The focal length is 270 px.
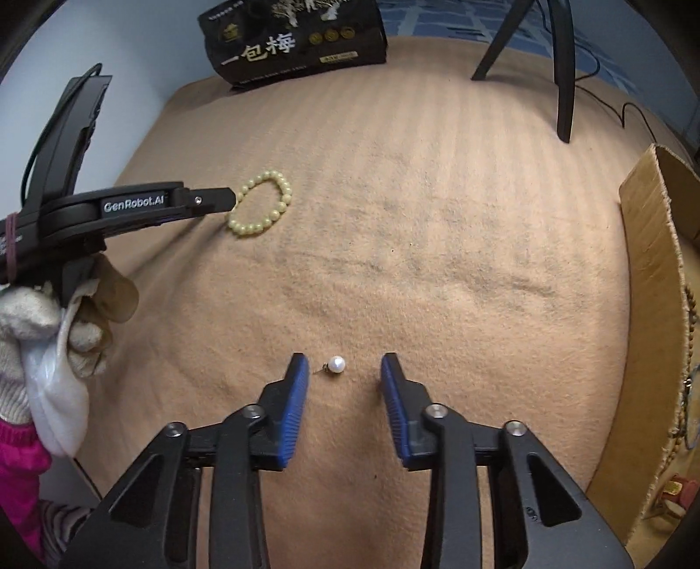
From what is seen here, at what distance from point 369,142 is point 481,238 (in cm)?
11.5

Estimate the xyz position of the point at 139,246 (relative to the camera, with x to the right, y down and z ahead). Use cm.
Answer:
(-22.6, -5.0, 23.2)

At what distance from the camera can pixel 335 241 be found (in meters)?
0.165

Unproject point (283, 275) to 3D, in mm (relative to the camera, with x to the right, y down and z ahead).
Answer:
(-39, -10, 167)

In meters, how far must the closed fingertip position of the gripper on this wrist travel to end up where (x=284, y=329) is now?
0.046

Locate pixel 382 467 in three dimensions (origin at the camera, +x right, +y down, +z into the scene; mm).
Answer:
(19, 90, 115)

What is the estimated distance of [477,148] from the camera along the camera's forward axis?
0.163 meters

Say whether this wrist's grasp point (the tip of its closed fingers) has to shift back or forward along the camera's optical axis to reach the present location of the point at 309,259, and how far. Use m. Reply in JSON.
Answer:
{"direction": "forward", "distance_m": 0.036}

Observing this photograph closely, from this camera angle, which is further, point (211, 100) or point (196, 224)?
point (211, 100)

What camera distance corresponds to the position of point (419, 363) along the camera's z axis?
5.07 inches

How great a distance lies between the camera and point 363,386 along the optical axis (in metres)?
0.132

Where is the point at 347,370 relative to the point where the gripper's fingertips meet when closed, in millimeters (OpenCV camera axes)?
(1, 5, 8)

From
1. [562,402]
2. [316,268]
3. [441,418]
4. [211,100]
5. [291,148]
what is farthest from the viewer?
[211,100]

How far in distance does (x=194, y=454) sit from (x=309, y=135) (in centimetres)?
24.0

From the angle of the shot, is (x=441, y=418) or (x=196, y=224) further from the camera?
(x=196, y=224)

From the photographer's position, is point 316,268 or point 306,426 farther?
point 316,268

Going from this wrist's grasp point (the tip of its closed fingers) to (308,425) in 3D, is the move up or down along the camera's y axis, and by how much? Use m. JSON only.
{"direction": "down", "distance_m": 0.036}

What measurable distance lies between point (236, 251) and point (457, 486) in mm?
189

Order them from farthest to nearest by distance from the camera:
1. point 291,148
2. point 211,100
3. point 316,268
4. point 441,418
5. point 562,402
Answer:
point 211,100 → point 291,148 → point 316,268 → point 562,402 → point 441,418

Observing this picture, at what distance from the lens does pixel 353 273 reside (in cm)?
15.5

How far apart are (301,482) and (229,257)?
15.9 centimetres

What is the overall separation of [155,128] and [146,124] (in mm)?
38

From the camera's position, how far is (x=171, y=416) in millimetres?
156

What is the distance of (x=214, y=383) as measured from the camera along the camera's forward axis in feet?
0.505

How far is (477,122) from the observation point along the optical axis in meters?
0.172

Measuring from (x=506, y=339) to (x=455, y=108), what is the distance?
198mm

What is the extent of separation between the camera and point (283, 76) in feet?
0.889
